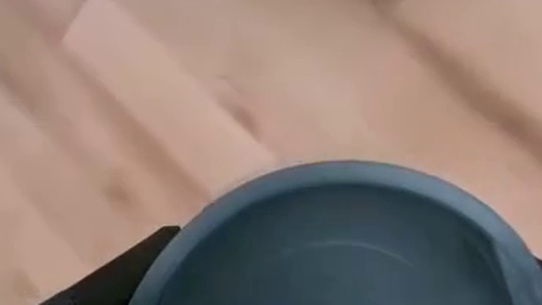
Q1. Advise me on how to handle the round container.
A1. Hold it steadily by its outer sides and keep it upright in case there is something inside.

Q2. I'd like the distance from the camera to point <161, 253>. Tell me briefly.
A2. Maybe 9 centimetres.

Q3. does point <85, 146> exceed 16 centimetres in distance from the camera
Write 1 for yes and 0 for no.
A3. 1

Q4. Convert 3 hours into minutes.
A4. 180 minutes

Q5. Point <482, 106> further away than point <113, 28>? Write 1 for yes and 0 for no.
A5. 0

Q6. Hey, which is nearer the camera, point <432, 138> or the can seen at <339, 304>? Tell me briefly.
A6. Going with the can seen at <339, 304>.

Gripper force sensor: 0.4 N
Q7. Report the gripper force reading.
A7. The gripper force reading is 0.4 N.

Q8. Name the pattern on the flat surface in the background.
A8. Light wood grain in planks

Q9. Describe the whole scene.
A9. A round, blue-grey, open container fills the lower part of the view, with dark gripper parts visible at its sides. Behind it is a pale, wood-look surface that appears slightly blurred.

